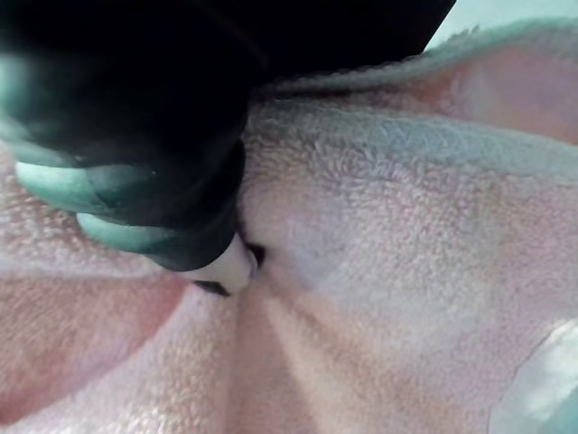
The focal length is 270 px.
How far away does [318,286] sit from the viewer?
0.323ft

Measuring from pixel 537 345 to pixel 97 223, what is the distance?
0.19 meters

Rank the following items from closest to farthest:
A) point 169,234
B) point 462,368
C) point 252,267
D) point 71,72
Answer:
1. point 71,72
2. point 169,234
3. point 252,267
4. point 462,368

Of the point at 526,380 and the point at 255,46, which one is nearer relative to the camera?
the point at 255,46

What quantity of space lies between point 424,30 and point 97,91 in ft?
0.26

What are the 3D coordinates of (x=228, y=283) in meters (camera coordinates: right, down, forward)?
(-0.016, 0.018, 0.085)

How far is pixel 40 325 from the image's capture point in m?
0.08

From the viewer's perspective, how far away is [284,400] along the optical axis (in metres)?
0.10

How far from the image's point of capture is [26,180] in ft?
0.17

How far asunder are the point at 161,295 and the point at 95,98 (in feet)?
0.21

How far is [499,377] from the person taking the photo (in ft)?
0.43

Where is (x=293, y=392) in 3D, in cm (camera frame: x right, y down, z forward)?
(0.5, 6.4, 10.5)

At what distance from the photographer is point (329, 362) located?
106mm

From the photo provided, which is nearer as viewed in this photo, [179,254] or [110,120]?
[110,120]

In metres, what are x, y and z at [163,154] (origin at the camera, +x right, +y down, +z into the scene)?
(-0.021, -0.013, 0.050)

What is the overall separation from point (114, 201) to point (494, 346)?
0.537 ft

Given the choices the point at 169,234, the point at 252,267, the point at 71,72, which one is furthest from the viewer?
the point at 252,267

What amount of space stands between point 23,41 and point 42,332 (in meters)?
0.08

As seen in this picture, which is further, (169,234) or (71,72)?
(169,234)

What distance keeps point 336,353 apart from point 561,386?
124mm

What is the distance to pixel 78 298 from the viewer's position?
83mm

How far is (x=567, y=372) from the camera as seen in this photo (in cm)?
13.1

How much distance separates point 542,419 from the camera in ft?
0.42
